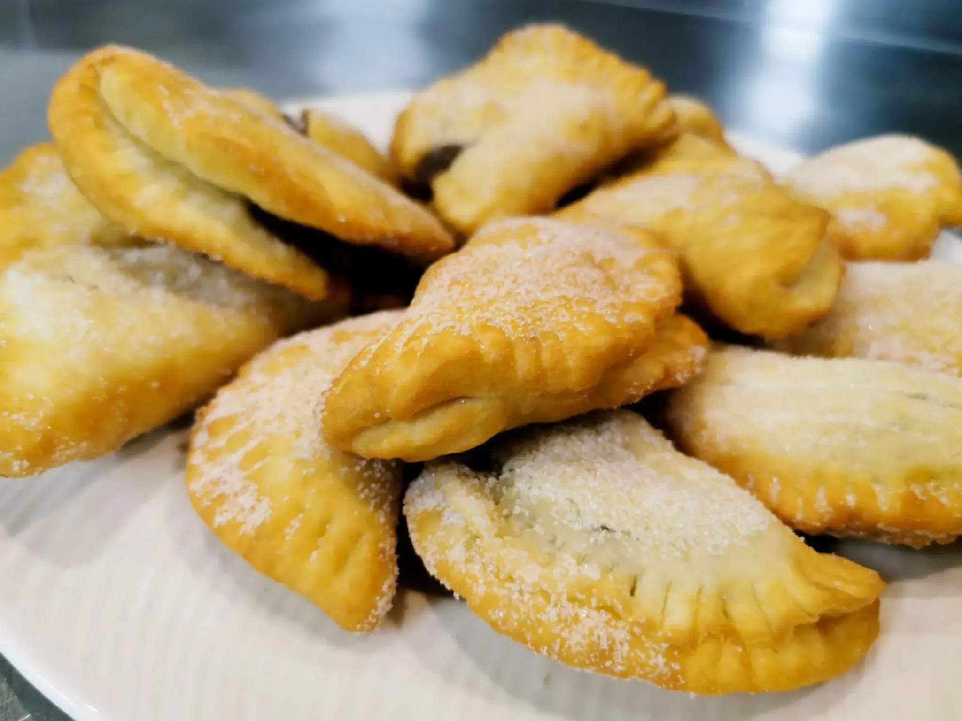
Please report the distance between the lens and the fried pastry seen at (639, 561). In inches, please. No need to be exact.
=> 8 in
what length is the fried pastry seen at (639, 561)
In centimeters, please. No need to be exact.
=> 10 cm
